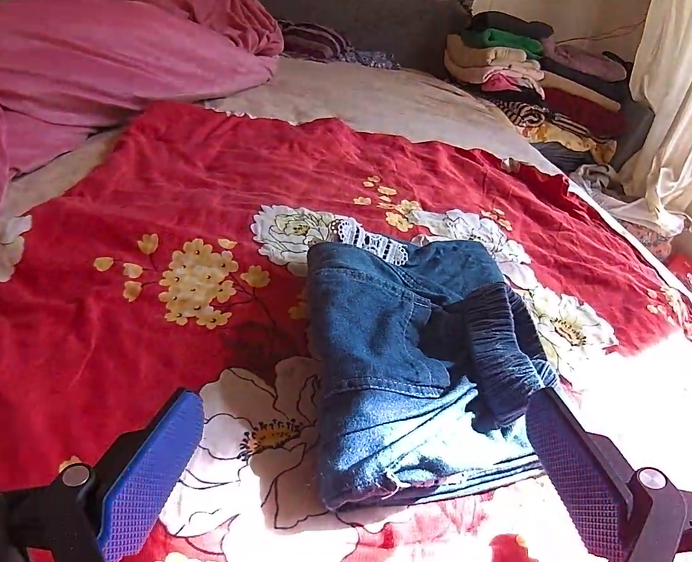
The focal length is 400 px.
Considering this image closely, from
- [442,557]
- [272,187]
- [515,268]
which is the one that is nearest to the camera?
[442,557]

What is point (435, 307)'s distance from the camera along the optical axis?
0.274 meters

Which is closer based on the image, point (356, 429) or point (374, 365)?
point (356, 429)

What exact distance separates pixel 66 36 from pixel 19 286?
41.9 cm

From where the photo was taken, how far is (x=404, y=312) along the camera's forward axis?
0.840ft

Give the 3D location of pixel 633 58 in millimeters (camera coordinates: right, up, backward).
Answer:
(1558, 1231, -1522)

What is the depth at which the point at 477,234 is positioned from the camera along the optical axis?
1.464 feet

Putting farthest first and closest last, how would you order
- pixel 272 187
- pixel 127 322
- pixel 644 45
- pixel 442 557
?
1. pixel 644 45
2. pixel 272 187
3. pixel 127 322
4. pixel 442 557

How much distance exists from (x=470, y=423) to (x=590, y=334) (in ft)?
0.775

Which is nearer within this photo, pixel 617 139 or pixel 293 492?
pixel 293 492

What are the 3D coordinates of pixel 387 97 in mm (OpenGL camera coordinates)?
(116, 535, -1080)

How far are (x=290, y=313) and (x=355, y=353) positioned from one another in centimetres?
9.4

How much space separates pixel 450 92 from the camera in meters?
1.425

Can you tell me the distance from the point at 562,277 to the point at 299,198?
32.5 cm

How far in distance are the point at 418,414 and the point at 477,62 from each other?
6.035 ft

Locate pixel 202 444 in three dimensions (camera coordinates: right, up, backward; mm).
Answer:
(-79, -88, -195)

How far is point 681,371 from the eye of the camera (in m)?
0.317

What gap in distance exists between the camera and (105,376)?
21.7 cm

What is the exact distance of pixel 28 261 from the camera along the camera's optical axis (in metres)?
0.261

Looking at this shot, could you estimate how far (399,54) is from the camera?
1817 mm

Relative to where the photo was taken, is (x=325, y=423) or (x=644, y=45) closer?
(x=325, y=423)

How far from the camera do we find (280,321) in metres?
0.283

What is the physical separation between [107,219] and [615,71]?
2.241 metres
